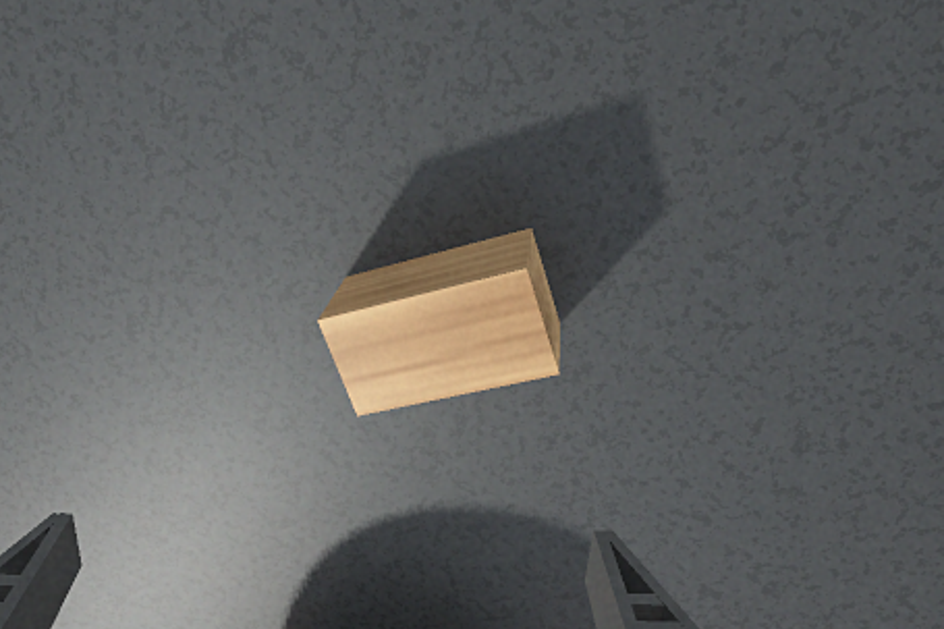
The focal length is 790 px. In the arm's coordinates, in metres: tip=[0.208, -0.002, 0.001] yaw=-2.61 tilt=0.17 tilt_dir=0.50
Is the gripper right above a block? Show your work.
Block: pixel (445, 324)
Where the gripper would land: (398, 378)
Gap right in the picture ≈ 0.011 m
Gap up in the picture ≈ 0.017 m
Picture right, in the arm's axes = (cos(yaw), sin(yaw)) = (cos(-2.61), sin(-2.61)) = (-0.862, -0.507)
Picture up, in the arm's axes = (-sin(yaw), cos(yaw)) = (0.507, -0.862)
Move = gap right × picture right + gap up × picture up = 0.011 × (-0.862, -0.507) + 0.017 × (0.507, -0.862) = (-0.001, -0.020) m
Goal = tip + move = (0.208, -0.002) + (-0.001, -0.020) = (0.207, -0.022) m
Length of the move = √((-0.001)² + (-0.020)²) = 0.02002 m
Lined up (within 0.02 m)? 0.02002 ≥ 0.02, so no
